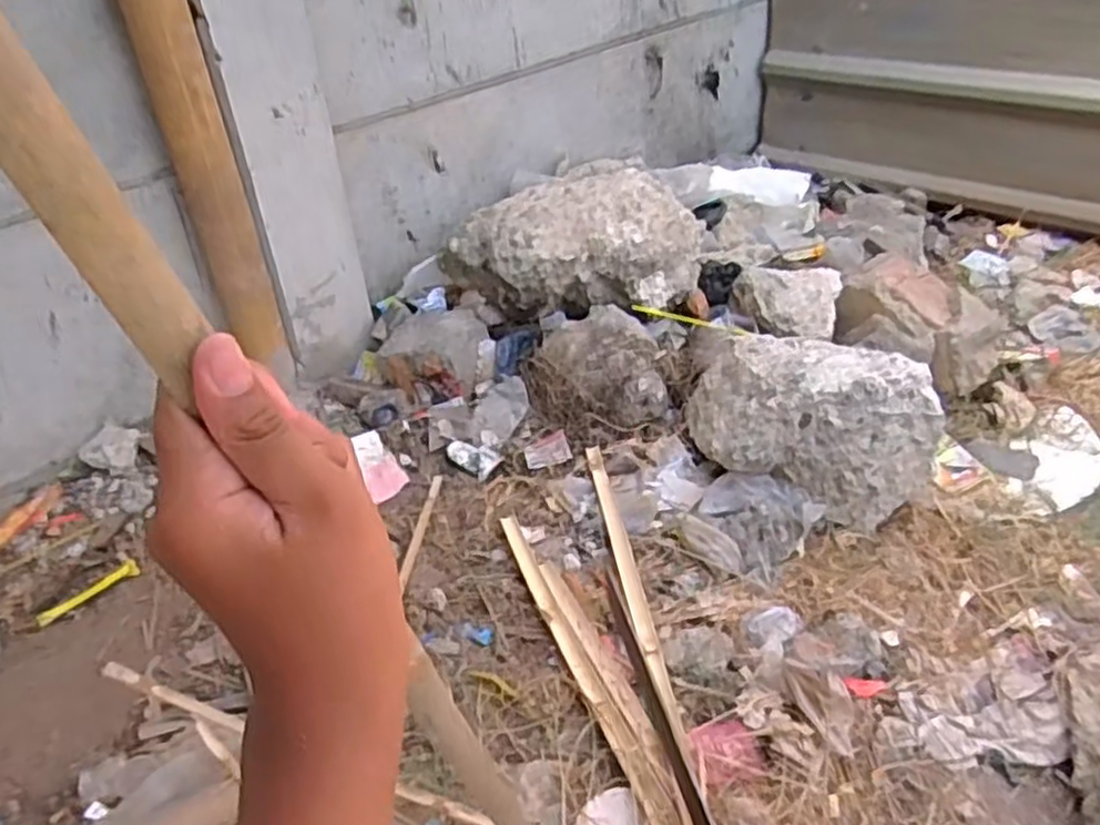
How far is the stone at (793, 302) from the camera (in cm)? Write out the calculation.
Opposite edges: (731, 297), (836, 307)
Actual size ≈ 19.1 cm
Size in the image = √((836 − 731)² + (307 − 297)²) = 105 px
Focal length ≈ 810 px
Depth = focal length × actual size ÷ size in the image = 810 × 19.1 ÷ 105 = 147.3 cm
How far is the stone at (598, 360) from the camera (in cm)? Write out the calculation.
Opposite edges: (527, 384), (665, 384)
Actual size ≈ 24.0 cm
Size in the image = 665 − 527 = 138 px
Depth = focal length × actual size ÷ size in the image = 810 × 24.0 ÷ 138 = 140.9 cm
